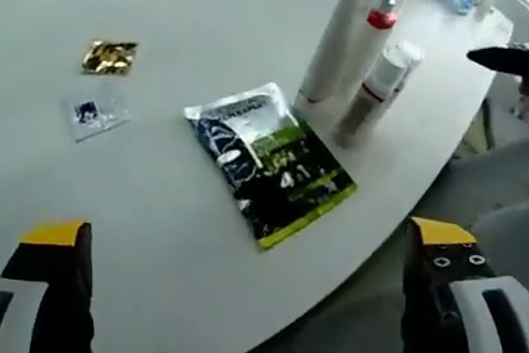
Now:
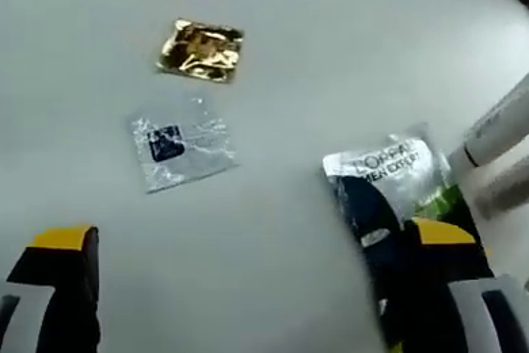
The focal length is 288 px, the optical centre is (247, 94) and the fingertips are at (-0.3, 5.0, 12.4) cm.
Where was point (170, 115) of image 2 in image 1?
[88, 97]
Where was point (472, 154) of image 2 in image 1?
[305, 92]
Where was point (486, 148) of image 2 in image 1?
[313, 86]
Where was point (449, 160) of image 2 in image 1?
[292, 102]
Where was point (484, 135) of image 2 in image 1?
[310, 76]
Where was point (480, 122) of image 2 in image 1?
[307, 69]
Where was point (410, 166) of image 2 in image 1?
[256, 109]
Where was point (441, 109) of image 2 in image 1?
[291, 72]
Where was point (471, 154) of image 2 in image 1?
[304, 93]
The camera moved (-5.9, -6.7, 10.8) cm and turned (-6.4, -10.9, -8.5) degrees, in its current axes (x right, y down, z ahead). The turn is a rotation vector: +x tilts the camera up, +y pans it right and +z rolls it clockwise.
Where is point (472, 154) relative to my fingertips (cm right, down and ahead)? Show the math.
In image 1: (305, 92)
Lens distortion: too large to triangulate
Depth ≈ 17.0 cm
Right of the camera ≈ 17.6 cm
Down from the camera ≈ 4.6 cm
Offset = (right, down, depth) - fingertips = (17.6, 4.6, 17.0) - (-0.3, 5.0, 12.4) = (17.9, -0.4, 4.6) cm
Between the fingers? no
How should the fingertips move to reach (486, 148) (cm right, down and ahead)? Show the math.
In image 1: (313, 86)
Lens distortion: too large to triangulate
Depth ≈ 15.7 cm
Right of the camera ≈ 17.9 cm
Down from the camera ≈ 4.0 cm
Offset = (right, down, depth) - fingertips = (17.9, 4.0, 15.7) - (-0.3, 5.0, 12.4) = (18.2, -1.0, 3.3) cm
Between the fingers? no
